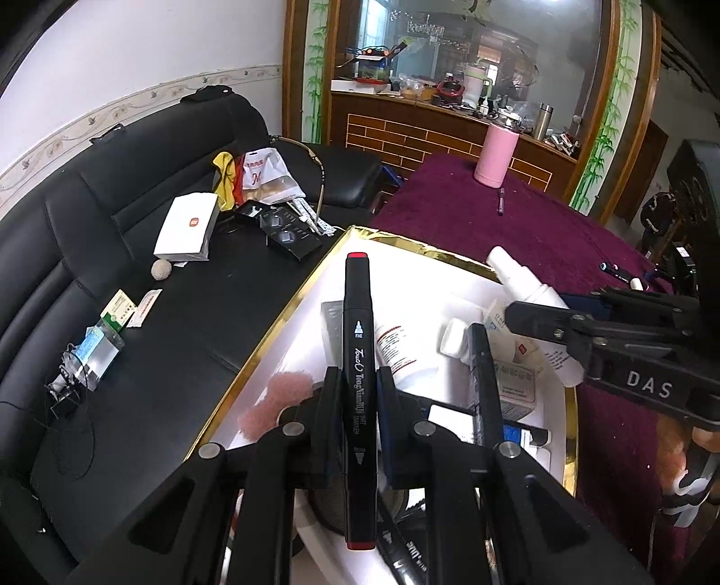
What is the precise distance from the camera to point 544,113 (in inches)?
31.16

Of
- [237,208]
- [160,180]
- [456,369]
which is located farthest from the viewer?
[237,208]

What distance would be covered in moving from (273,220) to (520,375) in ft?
2.927

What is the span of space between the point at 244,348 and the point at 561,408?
1.982 feet

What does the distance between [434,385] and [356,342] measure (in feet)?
0.362

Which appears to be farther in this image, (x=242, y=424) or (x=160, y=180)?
(x=160, y=180)

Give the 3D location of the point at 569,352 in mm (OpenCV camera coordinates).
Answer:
(100, 23, 102)

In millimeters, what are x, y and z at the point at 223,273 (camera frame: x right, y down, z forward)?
(-396, -87, 737)

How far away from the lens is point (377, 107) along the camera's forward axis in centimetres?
101.4

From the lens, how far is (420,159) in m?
1.106

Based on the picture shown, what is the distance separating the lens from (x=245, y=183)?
0.898m

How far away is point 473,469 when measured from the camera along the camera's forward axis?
0.063 m

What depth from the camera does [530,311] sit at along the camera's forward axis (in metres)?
0.130

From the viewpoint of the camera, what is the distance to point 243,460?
0.068m

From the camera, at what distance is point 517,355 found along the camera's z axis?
0.666 ft

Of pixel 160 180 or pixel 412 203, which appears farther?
pixel 160 180

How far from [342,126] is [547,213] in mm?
1072

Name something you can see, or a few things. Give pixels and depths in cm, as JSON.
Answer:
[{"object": "black marker", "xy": [359, 360], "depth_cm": 11.8}, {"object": "gold-rimmed white box", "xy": [288, 315], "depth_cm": 19.1}]
